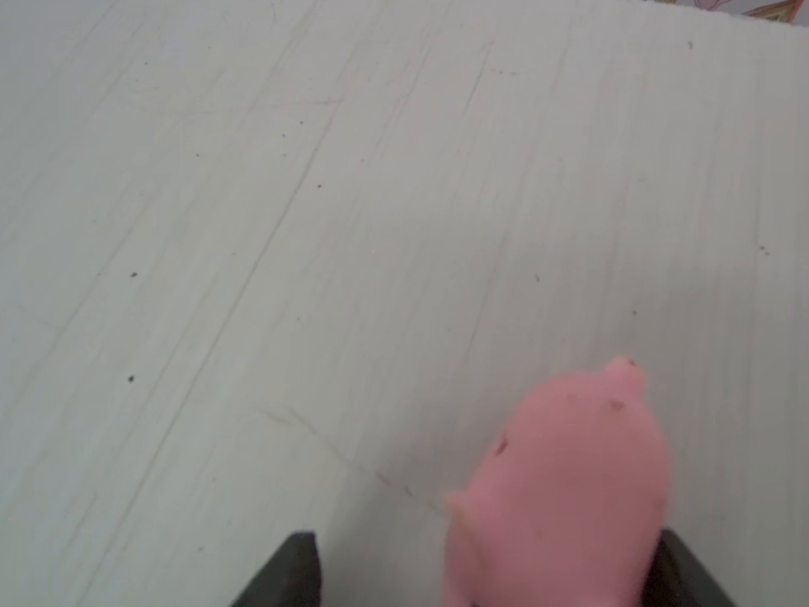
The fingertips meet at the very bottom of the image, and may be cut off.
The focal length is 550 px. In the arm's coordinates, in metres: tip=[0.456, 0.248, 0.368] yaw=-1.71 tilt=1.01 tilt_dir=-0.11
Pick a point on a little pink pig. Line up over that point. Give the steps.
Little pink pig: at (559, 510)
Spot straight below the gripper: (470, 559)
Gap right in the picture ~ 0.014 m
Gap up in the picture ~ 0.005 m
Picture right, in the arm's axes = (cos(yaw), sin(yaw)) = (cos(-1.71), sin(-1.71)) = (-0.139, -0.990)
Picture up, in the arm's axes = (-sin(yaw), cos(yaw)) = (0.990, -0.139)
Move = gap right * picture right + gap up * picture up = 0.014 * (-0.139, -0.990) + 0.005 * (0.990, -0.139) = (0.003, -0.015) m
New position = tip + move = (0.456, 0.248) + (0.003, -0.015) = (0.459, 0.233) m
Distance to move = sqrt(0.003**2 + (-0.015)**2) = 0.015 m
Lined up to begin with (within 0.02 m)? 0.015 < 0.02, so yes
